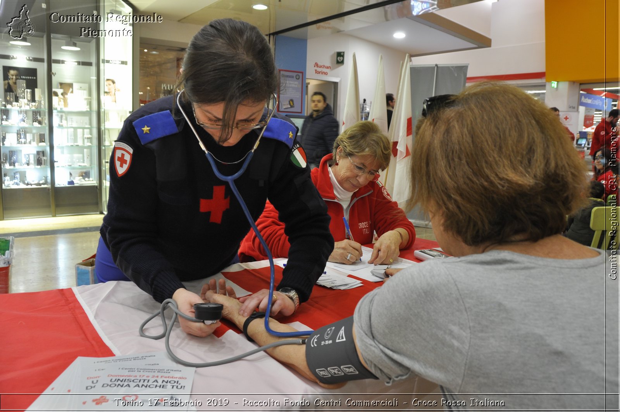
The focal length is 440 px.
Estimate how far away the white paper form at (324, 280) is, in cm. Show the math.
Edge pixels: (273, 261), (361, 285)
Physical size ~ 31.2 cm
Apparent size = sqrt((361 - 273)**2 + (285 - 261)**2) = 91 px
Distance from the camera = focal length * physical size / apparent size = 440 * 31.2 / 91 = 150.9 cm
